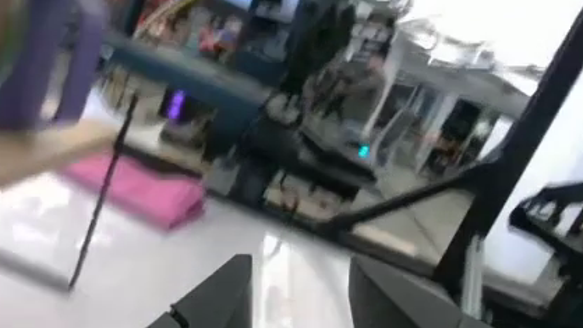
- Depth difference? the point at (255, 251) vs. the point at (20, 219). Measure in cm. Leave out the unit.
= 14.8
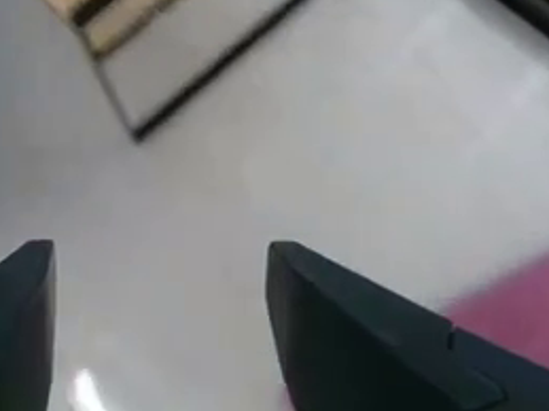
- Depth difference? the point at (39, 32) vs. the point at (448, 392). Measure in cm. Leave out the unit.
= 39.7
